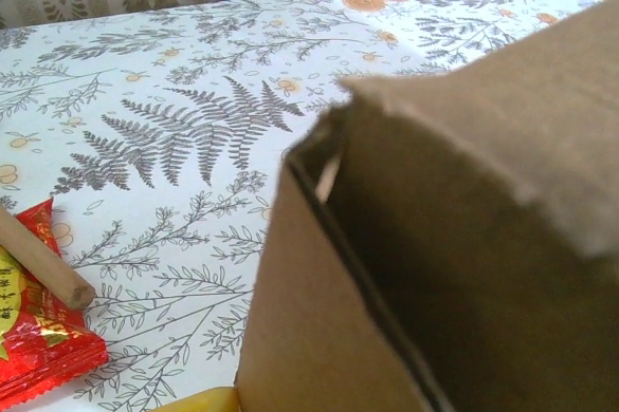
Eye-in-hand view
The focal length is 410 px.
> Compared with panning right, does panning the camera left carry more or less chance of the red snack packet at (3,318) blocking the middle of the view?
more
> As the wrist camera sees it, which direction, right or left, takes the gripper away from contact with the wooden stick at (19,246)?
right
> Plotting raw top-origin pixel (x, y) centers on a standard y-up chart, which point sits nearer the chart's bottom, the wooden stick at (19,246) or the red snack packet at (3,318)?
the wooden stick
